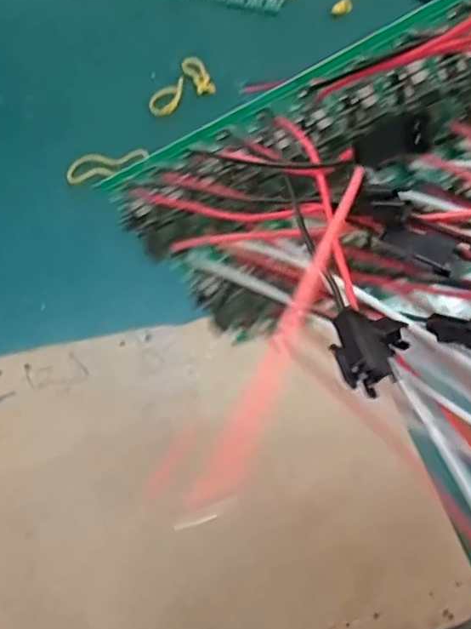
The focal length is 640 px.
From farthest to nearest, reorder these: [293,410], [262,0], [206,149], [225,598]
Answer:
[262,0] > [293,410] > [225,598] > [206,149]

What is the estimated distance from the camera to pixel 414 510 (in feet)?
0.95

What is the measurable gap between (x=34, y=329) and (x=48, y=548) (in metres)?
0.12

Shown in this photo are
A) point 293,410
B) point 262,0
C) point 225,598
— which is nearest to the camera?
point 225,598

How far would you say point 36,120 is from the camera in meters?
0.41

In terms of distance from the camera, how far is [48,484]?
280mm

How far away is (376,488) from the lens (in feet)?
0.96

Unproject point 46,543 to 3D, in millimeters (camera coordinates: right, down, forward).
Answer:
(-81, 98, 269)

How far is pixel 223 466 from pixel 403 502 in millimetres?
82

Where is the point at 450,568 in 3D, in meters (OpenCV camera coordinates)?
(0.093, 0.110, 0.283)

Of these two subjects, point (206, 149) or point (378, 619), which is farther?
point (378, 619)

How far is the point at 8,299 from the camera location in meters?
0.35

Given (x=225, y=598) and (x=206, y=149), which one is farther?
(x=225, y=598)

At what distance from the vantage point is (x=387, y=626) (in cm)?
27.0

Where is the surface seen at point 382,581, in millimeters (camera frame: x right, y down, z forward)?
(63, 114, 278)

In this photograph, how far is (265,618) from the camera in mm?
265

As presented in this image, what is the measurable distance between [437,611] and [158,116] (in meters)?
0.33

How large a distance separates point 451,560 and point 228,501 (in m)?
0.10

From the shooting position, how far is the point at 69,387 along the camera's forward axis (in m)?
0.30

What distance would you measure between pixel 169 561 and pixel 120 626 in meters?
0.03

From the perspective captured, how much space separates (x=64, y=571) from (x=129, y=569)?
0.090 feet

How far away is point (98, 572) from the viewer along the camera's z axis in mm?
266
